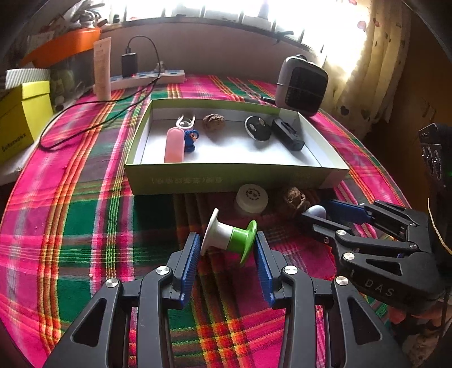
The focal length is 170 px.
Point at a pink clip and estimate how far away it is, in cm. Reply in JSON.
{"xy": [175, 146], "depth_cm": 15.2}
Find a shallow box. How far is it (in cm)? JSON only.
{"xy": [265, 164], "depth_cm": 14.2}
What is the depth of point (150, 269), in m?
0.11
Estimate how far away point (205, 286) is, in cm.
10.7
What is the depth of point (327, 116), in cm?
43.6
